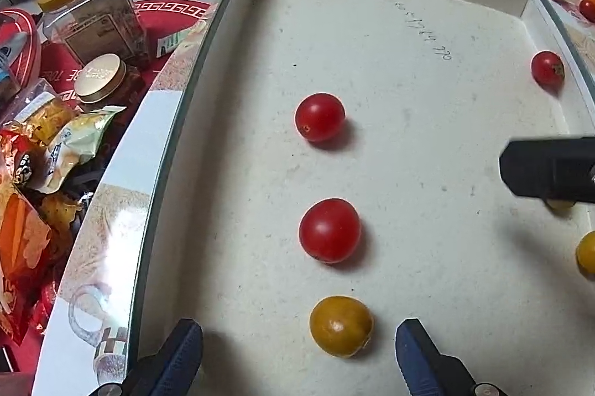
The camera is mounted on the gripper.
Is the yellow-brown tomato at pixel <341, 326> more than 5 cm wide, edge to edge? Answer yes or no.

no

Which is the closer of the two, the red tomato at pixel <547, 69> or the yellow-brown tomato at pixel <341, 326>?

yellow-brown tomato

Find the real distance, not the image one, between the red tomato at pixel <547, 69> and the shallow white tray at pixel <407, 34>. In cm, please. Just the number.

9.2

